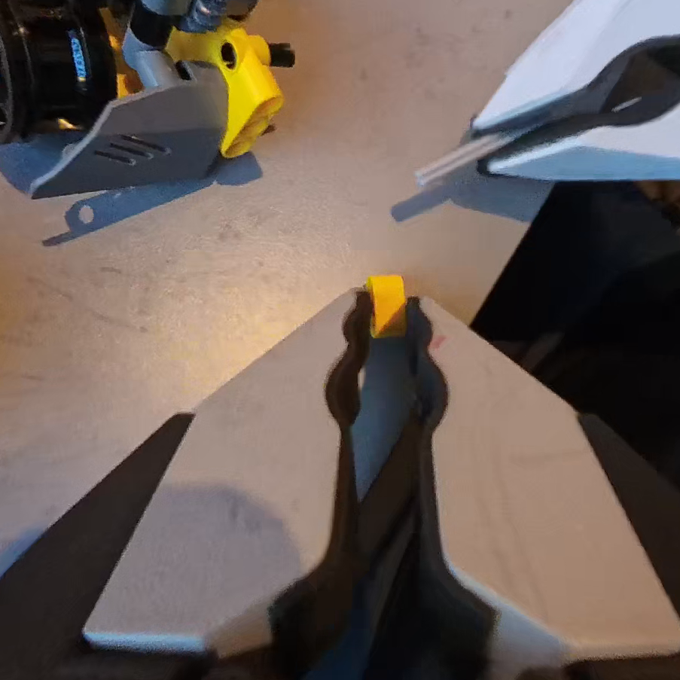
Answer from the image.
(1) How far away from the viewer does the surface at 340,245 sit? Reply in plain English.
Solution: Looks like 15.8 cm.
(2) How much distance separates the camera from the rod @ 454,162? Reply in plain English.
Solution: Approximately 15.1 cm.
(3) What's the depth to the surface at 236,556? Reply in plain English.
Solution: About 7.3 cm.
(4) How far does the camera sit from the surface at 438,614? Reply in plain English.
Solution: The depth is 7.3 cm.
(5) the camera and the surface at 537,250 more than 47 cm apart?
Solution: no
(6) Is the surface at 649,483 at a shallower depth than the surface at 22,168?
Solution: yes
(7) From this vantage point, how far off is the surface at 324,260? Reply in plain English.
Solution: 15.7 cm or so.
